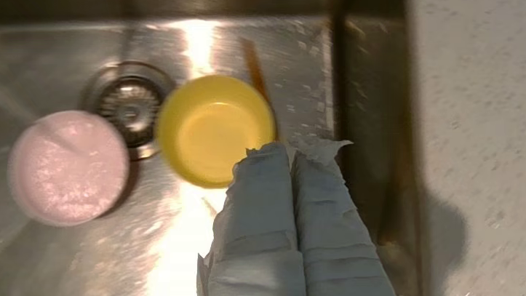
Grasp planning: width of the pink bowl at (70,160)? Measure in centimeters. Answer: About 12.5 cm, judging by the image.
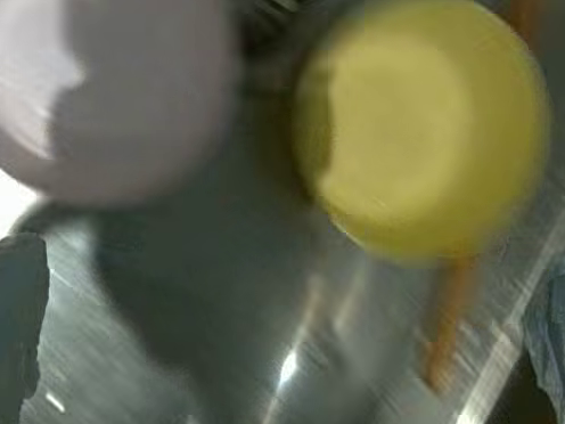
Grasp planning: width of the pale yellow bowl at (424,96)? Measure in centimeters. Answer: About 12.9 cm, judging by the image.
